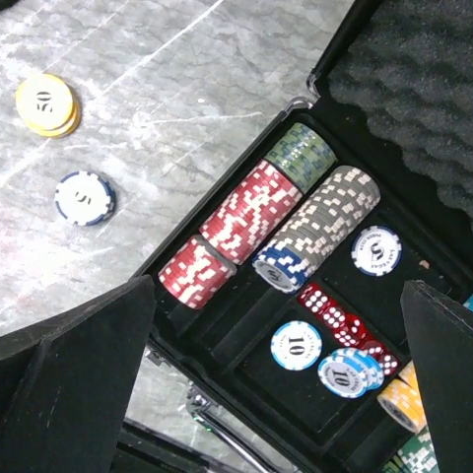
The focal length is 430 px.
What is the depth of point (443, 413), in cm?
10.7
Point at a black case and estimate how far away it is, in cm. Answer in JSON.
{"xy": [332, 433], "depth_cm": 33.8}
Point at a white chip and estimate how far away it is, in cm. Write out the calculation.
Pixel: (295, 342)
Endpoints: (271, 345), (321, 345)
Apparent size = 321 − 271 = 50 px
True size ≈ 4.0 cm
Depth = focal length × true size ÷ apparent size = 430 × 4.0 ÷ 50 = 34.4 cm
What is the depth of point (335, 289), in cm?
34.0
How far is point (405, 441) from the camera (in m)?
0.34
